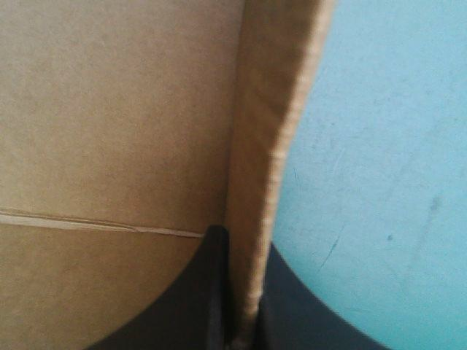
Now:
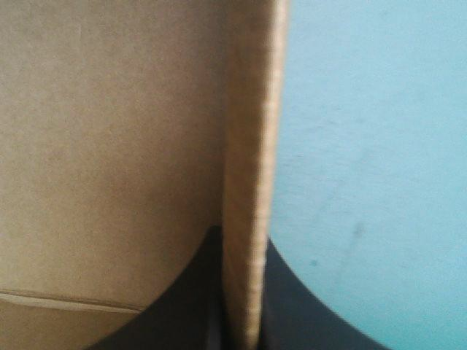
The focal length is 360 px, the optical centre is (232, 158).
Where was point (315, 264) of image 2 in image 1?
[391, 240]
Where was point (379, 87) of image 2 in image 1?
[451, 57]
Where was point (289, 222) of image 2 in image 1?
[362, 196]
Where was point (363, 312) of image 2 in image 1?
[443, 291]
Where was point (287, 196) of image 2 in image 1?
[359, 170]
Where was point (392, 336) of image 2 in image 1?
out of view
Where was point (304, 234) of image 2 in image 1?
[378, 208]
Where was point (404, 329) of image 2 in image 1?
out of view
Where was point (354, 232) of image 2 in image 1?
[431, 207]
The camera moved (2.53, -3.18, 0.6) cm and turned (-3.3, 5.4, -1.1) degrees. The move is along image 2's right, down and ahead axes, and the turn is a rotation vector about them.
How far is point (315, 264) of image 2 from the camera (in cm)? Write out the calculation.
Same point in image 1: (391, 240)
Lens distortion: small
Without the rotation = (391, 240) rotated by (3.3, -5.4, 1.1) degrees = (349, 219)
Shift in y = 219 - 264 = -45 px
Pixels from centre = 219 - 158 = 61 px
Depth = (focal length · move down - pixels from centre · move ahead) / shift = (360 · (-3.18) - 61 · 0.6) / (-45) = (-1144.8 - 36.6) / (-45) = -1181.4 / (-45) = 26.3 cm
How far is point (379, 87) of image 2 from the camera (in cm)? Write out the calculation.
Same point in image 1: (451, 57)
Lens distortion: small
Without the rotation = (451, 57) rotated by (3.3, -5.4, 1.1) degrees = (412, 44)
Shift in y = 44 - 87 = -43 px
Pixels from centre = 44 - 158 = -114 px
Depth = (focal length · move down - pixels from centre · move ahead) / shift = (360 · (-3.18) - (-114) · 0.6) / (-43) = (-1144.8 - (-68.4)) / (-43) = -1076.4 / (-43) = 25.0 cm
